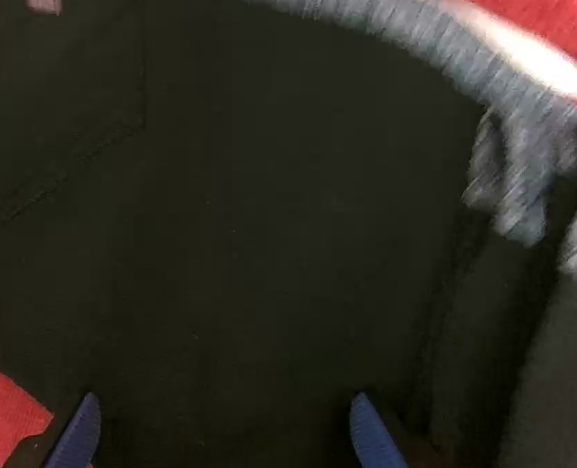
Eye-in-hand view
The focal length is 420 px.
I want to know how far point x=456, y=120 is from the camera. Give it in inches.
Its depth is about 6.0in.

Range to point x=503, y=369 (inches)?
The camera is 5.1in from point x=503, y=369.

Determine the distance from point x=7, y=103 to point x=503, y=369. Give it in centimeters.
22.6cm

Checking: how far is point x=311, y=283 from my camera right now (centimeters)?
About 13.9cm from the camera.

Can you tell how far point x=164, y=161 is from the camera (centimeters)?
I'd estimate 14.8cm.

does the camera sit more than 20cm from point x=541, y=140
No.

